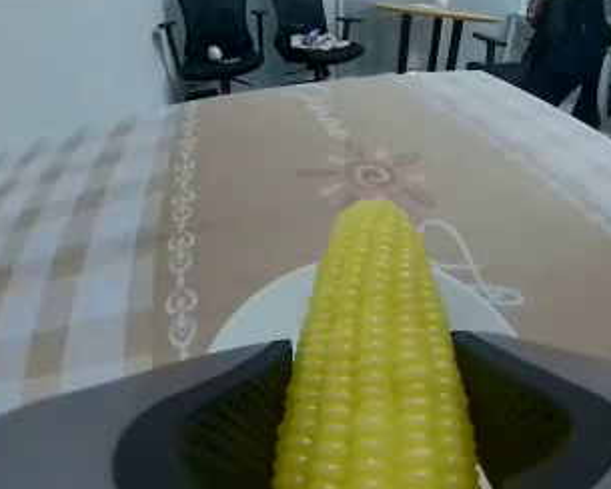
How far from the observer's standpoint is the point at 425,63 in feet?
7.536

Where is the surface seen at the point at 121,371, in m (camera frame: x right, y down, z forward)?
(-0.104, 0.073, 0.160)

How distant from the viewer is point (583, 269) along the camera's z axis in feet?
0.531

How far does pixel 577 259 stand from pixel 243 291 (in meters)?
0.236

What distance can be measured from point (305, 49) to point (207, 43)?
652mm

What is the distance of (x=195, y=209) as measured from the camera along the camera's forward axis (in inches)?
9.72

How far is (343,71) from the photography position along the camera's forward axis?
2.325 m

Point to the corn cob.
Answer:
(369, 427)

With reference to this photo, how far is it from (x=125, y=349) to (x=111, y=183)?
0.618 feet

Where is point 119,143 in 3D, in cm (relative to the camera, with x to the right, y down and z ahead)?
(-23.1, -11.5, 33.8)

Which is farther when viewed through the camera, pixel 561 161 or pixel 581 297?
pixel 561 161

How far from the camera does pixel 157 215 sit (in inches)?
9.67

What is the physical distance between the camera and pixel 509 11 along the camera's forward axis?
6.780 ft

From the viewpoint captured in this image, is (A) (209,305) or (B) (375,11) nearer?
(A) (209,305)

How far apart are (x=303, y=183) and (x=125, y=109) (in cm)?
115.8

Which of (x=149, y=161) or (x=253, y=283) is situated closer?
(x=253, y=283)

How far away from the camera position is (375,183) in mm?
249

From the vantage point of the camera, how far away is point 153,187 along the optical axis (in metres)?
0.273
